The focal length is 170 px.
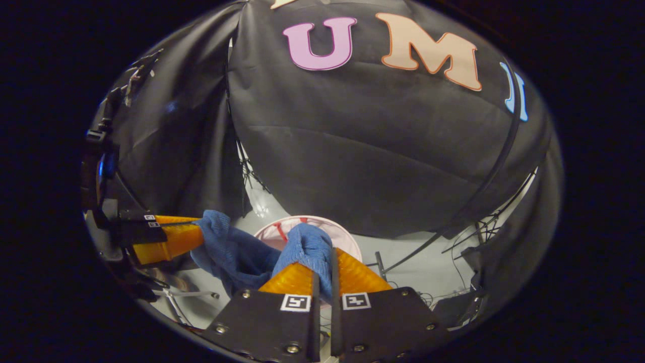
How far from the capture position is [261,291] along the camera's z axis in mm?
73

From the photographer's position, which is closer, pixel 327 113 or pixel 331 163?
pixel 327 113

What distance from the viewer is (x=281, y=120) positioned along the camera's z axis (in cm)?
58.4

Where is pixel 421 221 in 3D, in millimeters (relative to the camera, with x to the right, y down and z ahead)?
(496, 209, 700)

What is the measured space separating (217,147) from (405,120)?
0.764m

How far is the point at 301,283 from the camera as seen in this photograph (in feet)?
0.279

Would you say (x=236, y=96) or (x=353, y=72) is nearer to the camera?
(x=353, y=72)

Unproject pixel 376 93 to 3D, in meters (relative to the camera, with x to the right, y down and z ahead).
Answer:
(0.164, -0.325, 0.408)

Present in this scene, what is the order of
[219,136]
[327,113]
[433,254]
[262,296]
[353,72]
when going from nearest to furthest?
[262,296], [353,72], [327,113], [219,136], [433,254]

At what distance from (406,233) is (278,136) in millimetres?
892

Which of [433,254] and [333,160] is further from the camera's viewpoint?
[433,254]

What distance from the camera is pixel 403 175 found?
1.839 ft

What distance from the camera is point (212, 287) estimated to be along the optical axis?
62.0 centimetres

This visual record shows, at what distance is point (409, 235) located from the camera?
99.9cm

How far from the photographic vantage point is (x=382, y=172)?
58.4cm

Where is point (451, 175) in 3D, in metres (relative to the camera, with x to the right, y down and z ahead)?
(0.485, -0.044, 0.471)

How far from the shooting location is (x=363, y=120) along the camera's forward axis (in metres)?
0.484

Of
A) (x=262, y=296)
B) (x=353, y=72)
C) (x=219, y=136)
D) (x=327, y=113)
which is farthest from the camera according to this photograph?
(x=219, y=136)

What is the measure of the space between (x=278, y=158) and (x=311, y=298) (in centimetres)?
71.2

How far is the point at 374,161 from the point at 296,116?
13.94 inches

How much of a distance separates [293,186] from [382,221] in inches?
19.89

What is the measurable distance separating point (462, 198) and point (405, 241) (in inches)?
23.43

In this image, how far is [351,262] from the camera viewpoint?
0.355 ft
